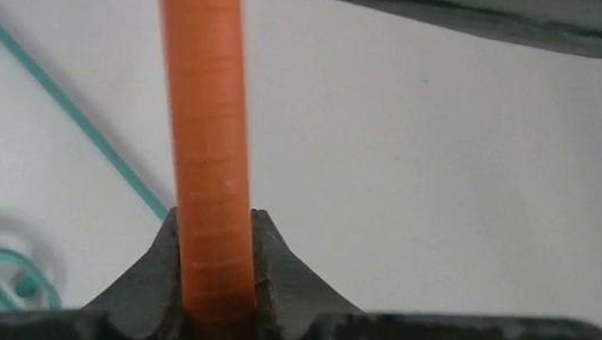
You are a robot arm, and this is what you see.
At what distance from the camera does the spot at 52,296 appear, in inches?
10 in
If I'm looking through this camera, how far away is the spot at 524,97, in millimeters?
428 mm
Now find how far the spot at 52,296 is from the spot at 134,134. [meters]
0.10 m
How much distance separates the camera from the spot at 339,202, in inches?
14 in
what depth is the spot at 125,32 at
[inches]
12 in
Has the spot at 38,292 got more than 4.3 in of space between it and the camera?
yes
